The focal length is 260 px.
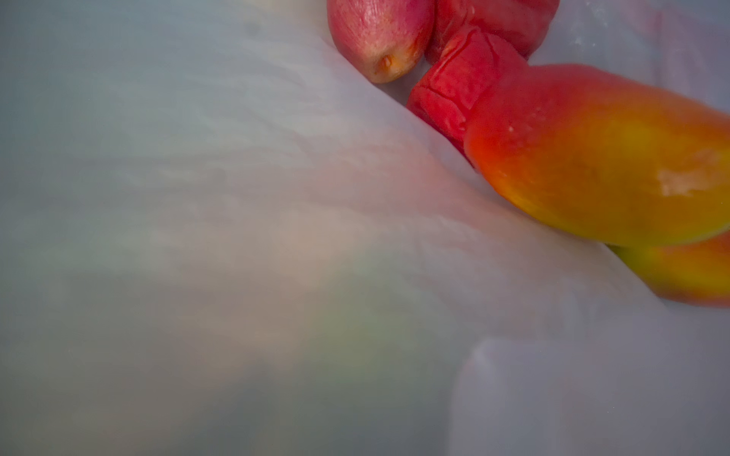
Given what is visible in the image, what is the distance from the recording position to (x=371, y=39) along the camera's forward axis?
0.14 metres

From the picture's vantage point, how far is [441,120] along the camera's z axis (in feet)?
0.45

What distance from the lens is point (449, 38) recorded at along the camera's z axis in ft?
0.48

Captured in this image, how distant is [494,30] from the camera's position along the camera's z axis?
0.464ft

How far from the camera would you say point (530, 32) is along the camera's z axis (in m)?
0.15

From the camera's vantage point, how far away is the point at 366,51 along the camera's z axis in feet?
0.46

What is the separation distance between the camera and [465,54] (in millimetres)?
132

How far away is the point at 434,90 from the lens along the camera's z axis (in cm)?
13.8

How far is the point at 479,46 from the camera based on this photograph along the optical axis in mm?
131
